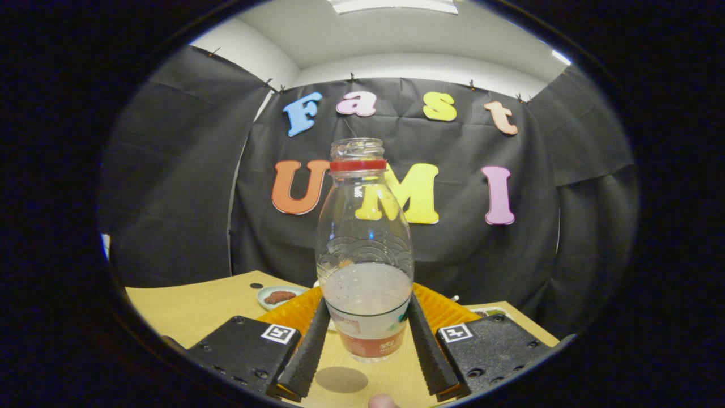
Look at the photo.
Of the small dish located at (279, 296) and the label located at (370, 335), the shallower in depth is the label.
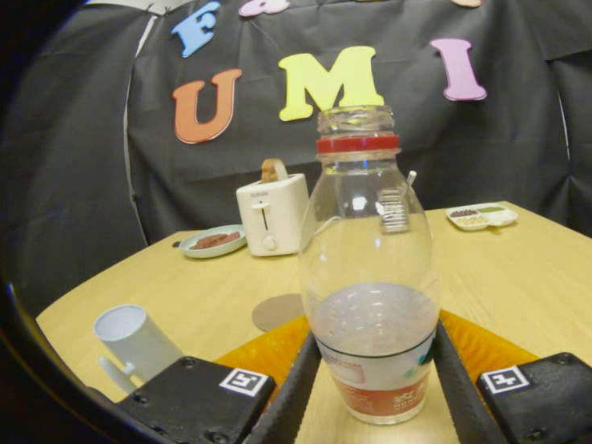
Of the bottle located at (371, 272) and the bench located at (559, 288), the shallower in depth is the bottle.
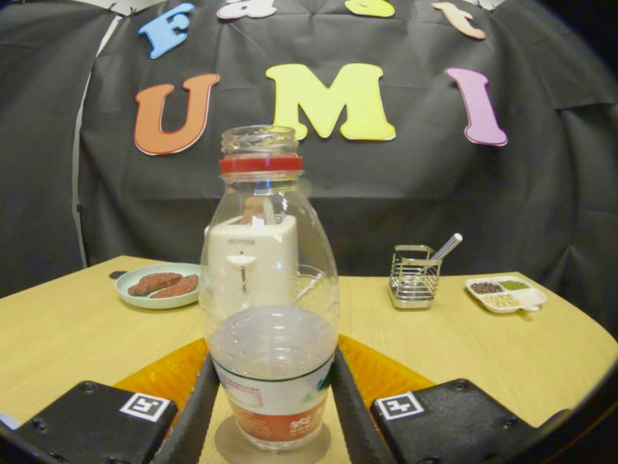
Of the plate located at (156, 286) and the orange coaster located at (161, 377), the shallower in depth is the orange coaster.
